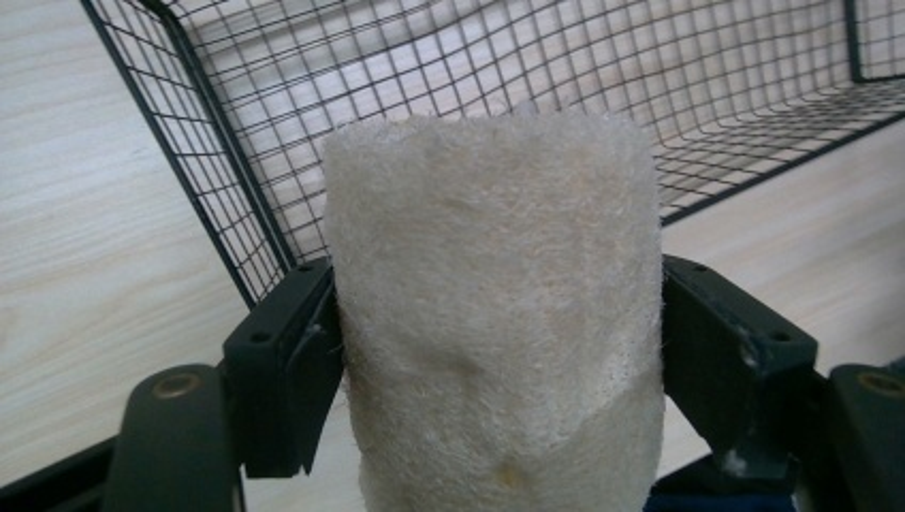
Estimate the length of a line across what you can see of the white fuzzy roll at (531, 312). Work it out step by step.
True size ≈ 5.5 cm
Edges: (341, 316), (657, 311)
Size in the image = sqrt((657 - 341)^2 + (316 - 311)^2) = 316 px
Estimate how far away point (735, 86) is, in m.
0.27
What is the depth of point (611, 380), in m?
0.08
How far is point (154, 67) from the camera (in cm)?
20.0
